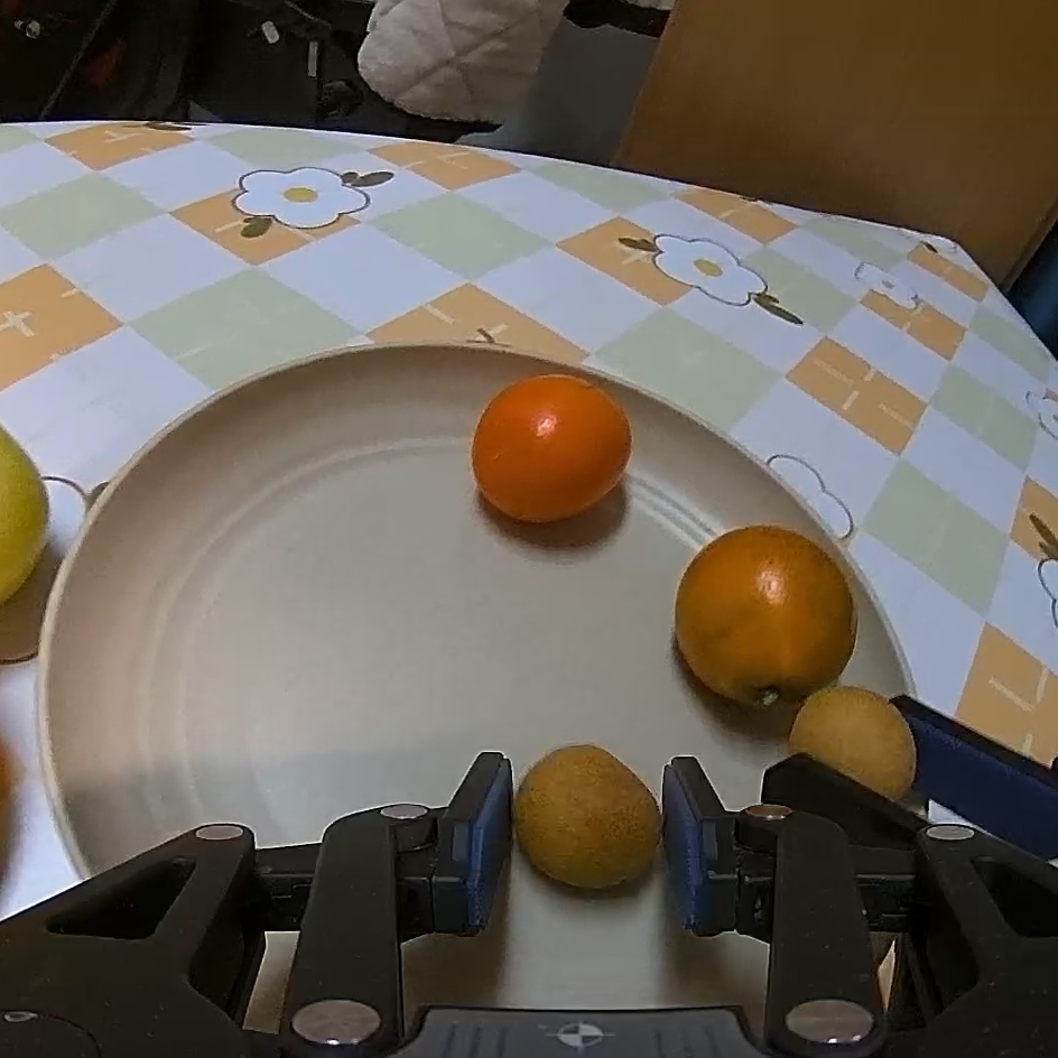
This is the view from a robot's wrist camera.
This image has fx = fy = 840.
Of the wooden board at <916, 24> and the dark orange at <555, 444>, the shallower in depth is the dark orange.
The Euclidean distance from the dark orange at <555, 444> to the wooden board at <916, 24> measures 46.3 cm.
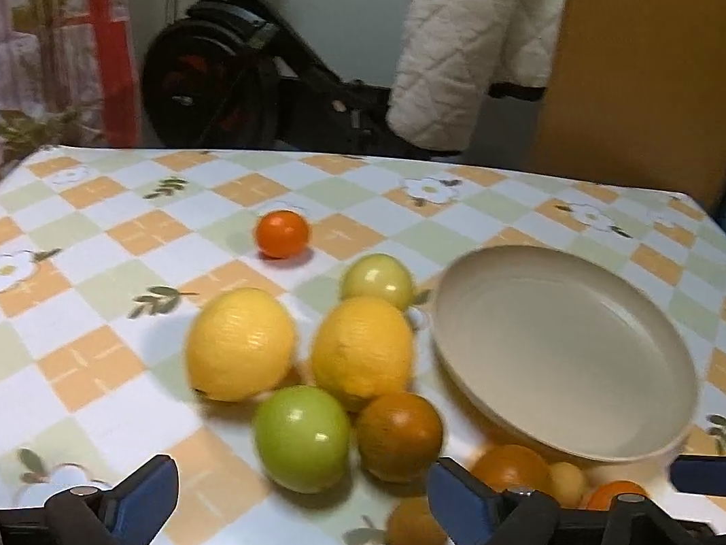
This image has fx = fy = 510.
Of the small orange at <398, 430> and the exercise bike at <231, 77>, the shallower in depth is the small orange.
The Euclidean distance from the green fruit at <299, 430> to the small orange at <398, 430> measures 4.4 cm.
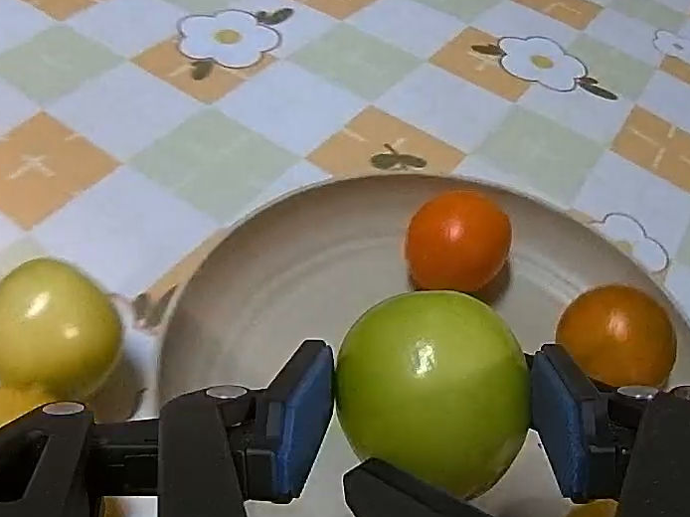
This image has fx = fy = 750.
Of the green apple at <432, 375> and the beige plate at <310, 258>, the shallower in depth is the green apple.
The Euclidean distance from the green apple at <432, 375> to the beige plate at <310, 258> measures 13.7 cm.
